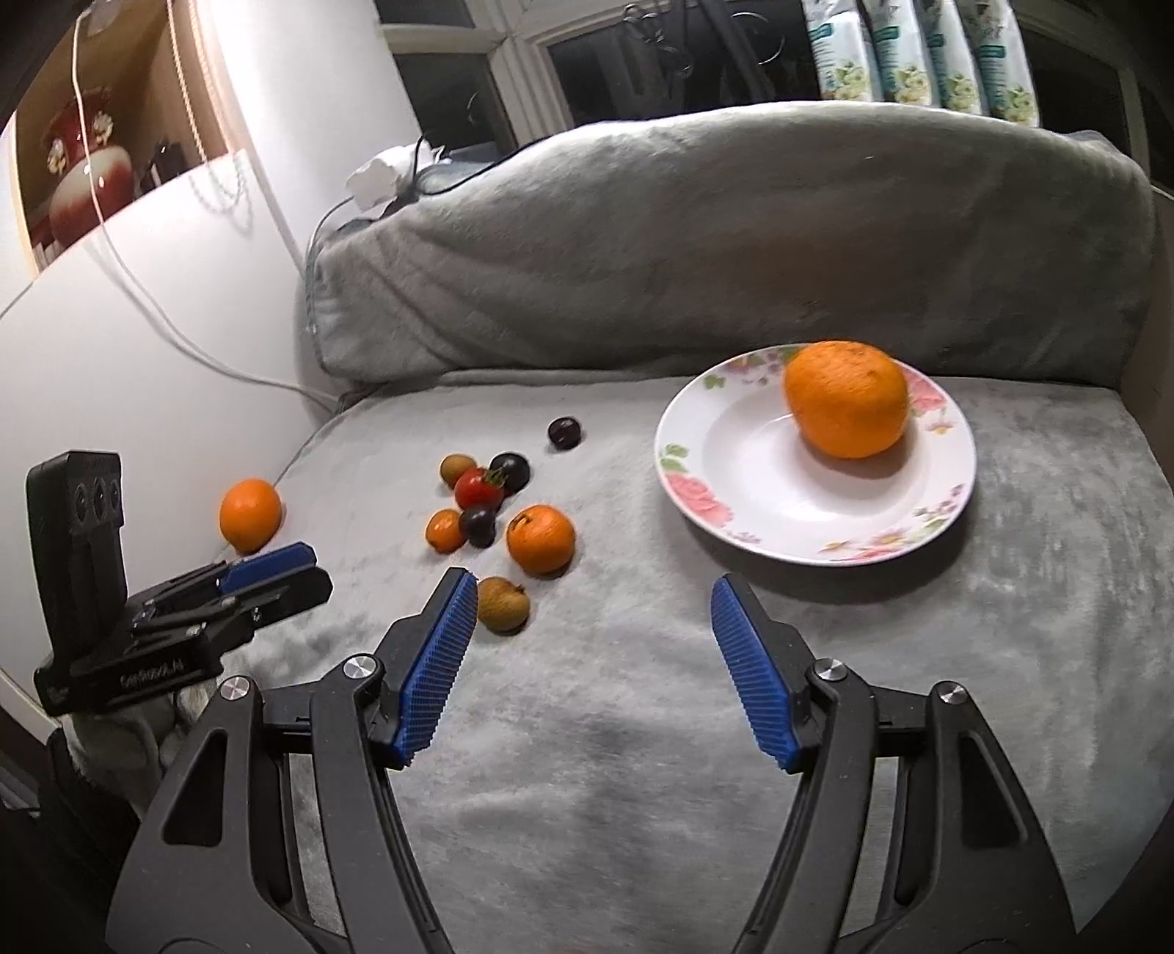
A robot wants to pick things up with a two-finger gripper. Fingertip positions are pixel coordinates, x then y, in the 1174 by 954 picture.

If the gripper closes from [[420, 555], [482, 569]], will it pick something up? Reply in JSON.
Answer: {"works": false, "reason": "misses"}

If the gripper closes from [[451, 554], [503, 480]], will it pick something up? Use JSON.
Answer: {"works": false, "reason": "finger_hits_object"}

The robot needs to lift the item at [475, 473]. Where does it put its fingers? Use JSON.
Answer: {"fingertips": [[448, 505], [515, 524]]}

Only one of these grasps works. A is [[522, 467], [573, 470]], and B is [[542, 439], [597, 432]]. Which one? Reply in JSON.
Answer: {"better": "B", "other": "misses"}

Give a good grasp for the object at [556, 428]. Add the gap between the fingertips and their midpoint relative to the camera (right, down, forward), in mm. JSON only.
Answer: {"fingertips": [[543, 439], [591, 440]], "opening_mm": 41, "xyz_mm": [-17, -17, 326]}

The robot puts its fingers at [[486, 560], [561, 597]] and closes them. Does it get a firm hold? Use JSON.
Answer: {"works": false, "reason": "slips"}

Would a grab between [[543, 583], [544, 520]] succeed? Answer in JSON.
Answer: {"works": true}

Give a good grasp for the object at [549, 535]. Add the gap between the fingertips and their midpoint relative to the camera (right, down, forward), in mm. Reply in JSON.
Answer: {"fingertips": [[501, 552], [594, 547]], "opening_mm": 56, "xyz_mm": [-24, 48, 245]}

